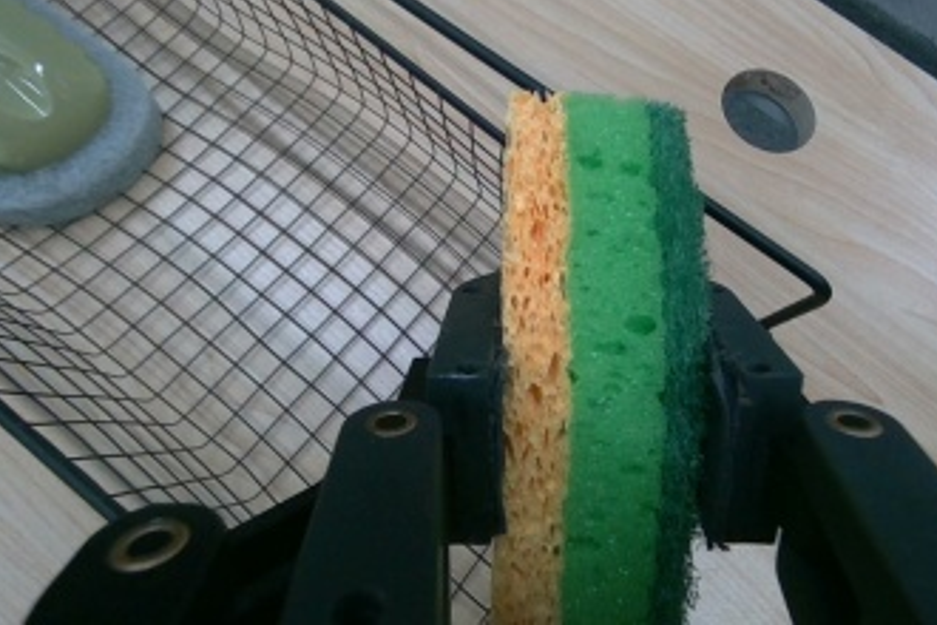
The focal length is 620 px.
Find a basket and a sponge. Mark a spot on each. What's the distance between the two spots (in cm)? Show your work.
Basket: pixel (171, 333), depth: about 23.2 cm
Sponge: pixel (606, 271), depth: about 8.0 cm
Gap in the image plane: about 14.8 cm
Depth gap = 23.2 - 8.0 = 15.2 cm
Straight-line distance = sqrt(gap in the image plane^2 + depth gap^2) = sqrt(14.8^2 + 15.2^2) = 21.2 cm
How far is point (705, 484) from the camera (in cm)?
7.9
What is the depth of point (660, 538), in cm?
7.6
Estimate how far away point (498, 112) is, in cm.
28.7
